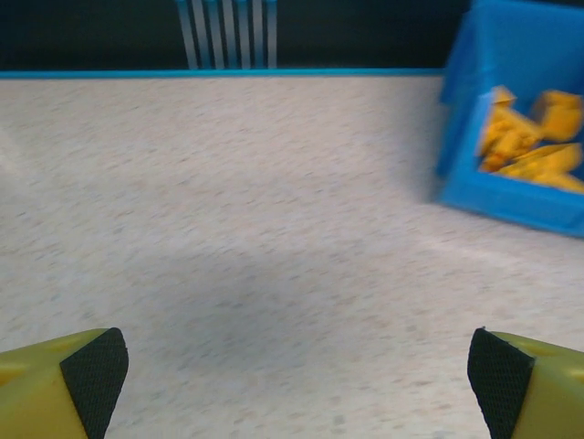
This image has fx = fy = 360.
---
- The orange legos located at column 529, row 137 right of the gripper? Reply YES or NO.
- YES
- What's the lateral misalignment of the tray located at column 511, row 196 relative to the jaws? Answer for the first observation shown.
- 17.5cm to the right
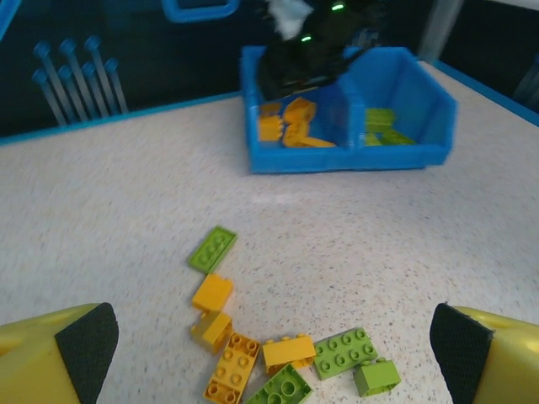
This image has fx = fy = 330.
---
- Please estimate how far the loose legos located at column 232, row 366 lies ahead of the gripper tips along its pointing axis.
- About 13.3cm
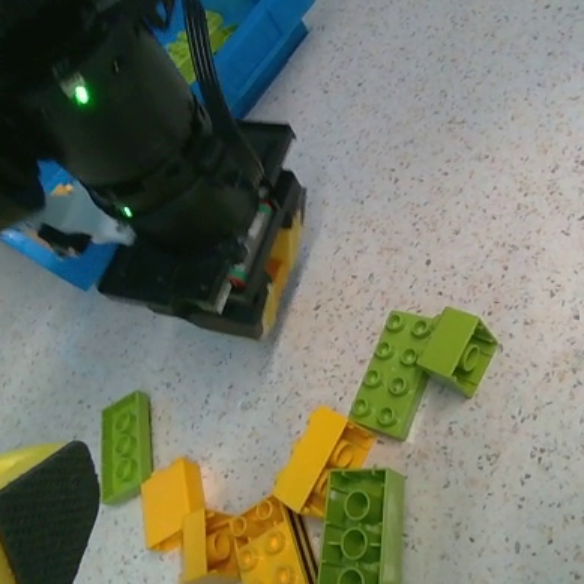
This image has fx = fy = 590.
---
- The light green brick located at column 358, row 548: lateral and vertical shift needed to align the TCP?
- 0.8cm to the left; 15.9cm down
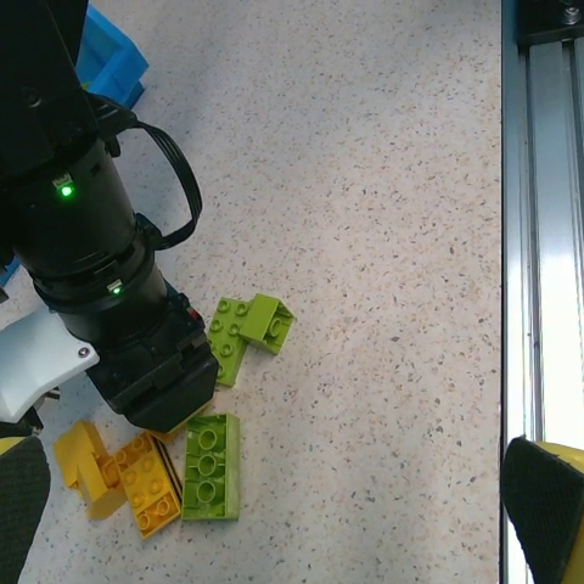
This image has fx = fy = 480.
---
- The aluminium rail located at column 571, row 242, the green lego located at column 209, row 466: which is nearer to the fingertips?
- The green lego
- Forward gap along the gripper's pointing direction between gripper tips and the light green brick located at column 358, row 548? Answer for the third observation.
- About 10.6cm
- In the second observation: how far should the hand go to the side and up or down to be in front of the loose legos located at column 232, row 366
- 3.9cm to the left; 20.3cm down
